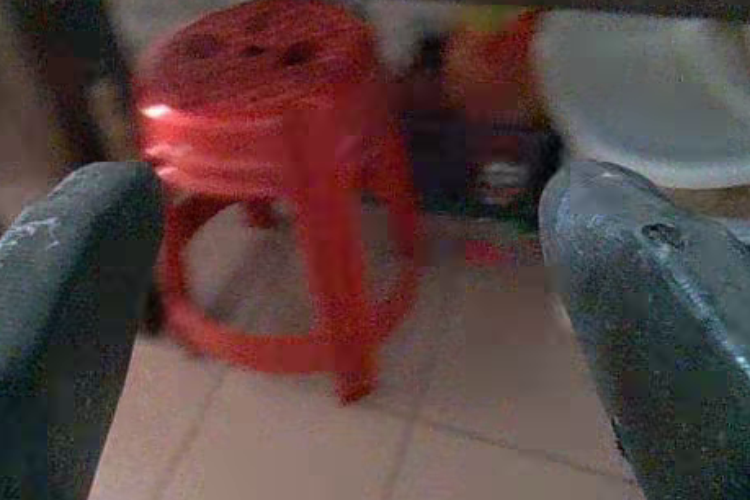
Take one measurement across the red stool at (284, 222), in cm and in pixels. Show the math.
Actual size ≈ 49.0 cm
Edges: (253, 2), (306, 372)
Size in the image = √((306 − 253)² + (372 − 2)²) = 374 px
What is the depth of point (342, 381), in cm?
86.6
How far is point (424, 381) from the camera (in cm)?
90.9
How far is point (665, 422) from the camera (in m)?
0.07
